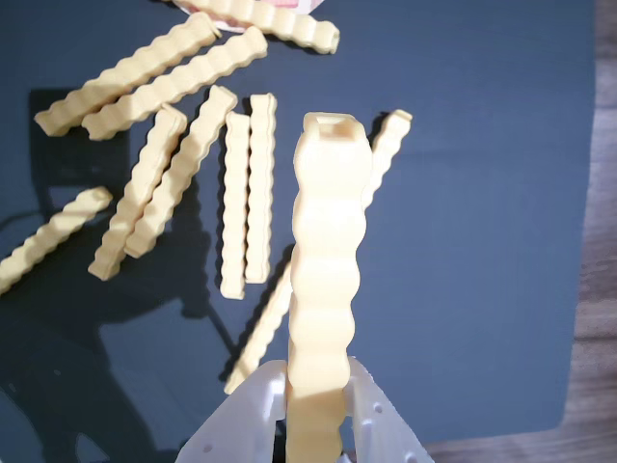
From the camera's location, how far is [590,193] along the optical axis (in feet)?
0.650

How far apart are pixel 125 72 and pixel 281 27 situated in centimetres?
7.9

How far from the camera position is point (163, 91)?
0.165 m

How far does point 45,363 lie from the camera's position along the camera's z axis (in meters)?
0.204

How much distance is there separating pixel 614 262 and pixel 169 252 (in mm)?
274

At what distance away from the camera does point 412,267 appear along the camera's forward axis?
0.664ft

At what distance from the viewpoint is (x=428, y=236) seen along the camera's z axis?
0.199m

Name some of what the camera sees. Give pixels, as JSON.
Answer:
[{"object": "held fry", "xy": [326, 269]}]

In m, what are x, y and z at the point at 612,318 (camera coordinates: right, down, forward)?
(0.214, 0.042, 0.211)

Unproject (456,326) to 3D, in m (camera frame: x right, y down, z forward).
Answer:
(0.109, 0.046, 0.209)

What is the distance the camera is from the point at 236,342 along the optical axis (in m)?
0.208

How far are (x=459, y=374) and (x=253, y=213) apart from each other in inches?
6.54

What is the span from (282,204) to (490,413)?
192 millimetres

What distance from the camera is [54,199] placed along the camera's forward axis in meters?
0.185

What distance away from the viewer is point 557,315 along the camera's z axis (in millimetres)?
210

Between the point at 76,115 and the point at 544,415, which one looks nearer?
the point at 76,115
